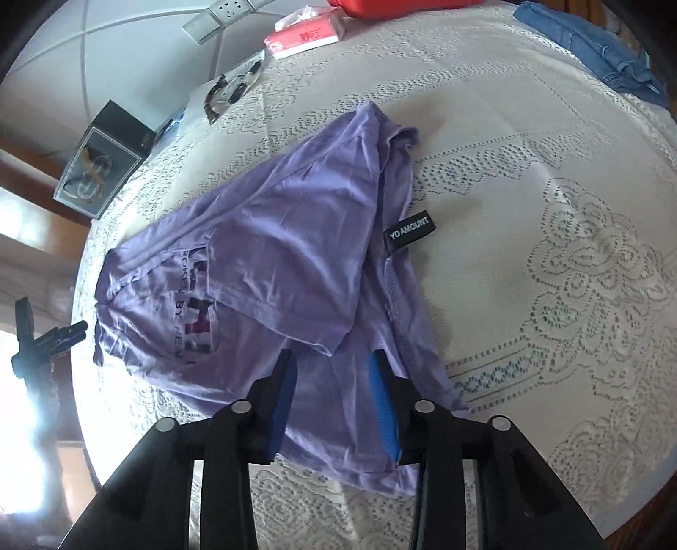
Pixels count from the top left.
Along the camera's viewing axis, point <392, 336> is 0.150 meters out.
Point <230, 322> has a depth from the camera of 0.195 meters.
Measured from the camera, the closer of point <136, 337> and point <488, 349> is point <488, 349>.
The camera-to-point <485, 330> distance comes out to 0.135 meters.
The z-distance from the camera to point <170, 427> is 0.062 meters.
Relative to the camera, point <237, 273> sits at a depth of 0.197 meters.
